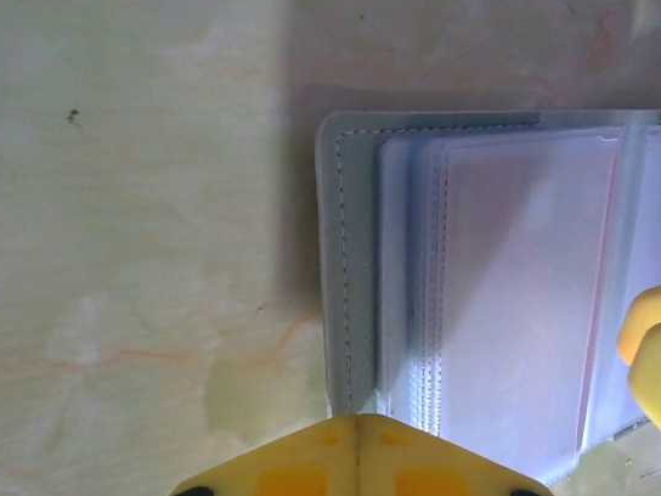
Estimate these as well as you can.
[request] I'm trying to figure out if the point at (x=532, y=203) or the point at (x=291, y=491) is closer to the camera. Which?
[reply] the point at (x=291, y=491)
[request] distance camera the point at (x=123, y=349)
I need it in m.
[reply] 0.081 metres
[request] What's the depth of the point at (x=164, y=225) in this frame? I need it in m.
[reply] 0.080 metres
[request] How far do you reckon the point at (x=333, y=244) is from the point at (x=164, y=225)? I need it in m.
[reply] 0.029 metres
[request] From the point at (x=424, y=7), how far is the point at (x=123, y=349)? I need it in m.
[reply] 0.084 metres
[request] how far is it the point at (x=532, y=203) to the point at (x=501, y=258)
I need it in m.
[reply] 0.014 metres
[request] Report the depth value at the point at (x=501, y=258). I need it in m.
[reply] 0.099 metres
